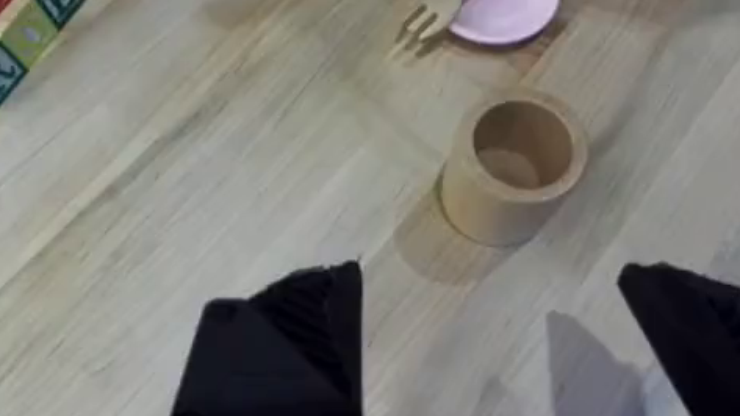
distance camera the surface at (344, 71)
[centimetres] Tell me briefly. The surface at (344, 71) appears at a camera distance of 33.7 centimetres.
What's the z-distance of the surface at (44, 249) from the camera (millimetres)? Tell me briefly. Along the camera's viewing axis, the surface at (44, 249) is 293 millimetres out.
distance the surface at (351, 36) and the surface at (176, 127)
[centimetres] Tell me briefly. A string stretched from the surface at (351, 36) to the surface at (176, 127) would measure 11.6 centimetres.
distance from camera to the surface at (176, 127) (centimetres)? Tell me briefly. Measured from the camera, the surface at (176, 127) is 32.1 centimetres away.
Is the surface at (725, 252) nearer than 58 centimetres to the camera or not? yes
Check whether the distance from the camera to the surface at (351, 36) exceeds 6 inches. yes
